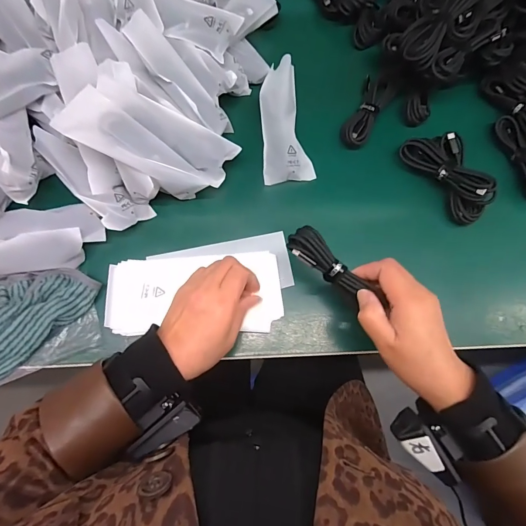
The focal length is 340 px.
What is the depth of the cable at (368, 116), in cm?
43.1
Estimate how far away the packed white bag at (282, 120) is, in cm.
41.4
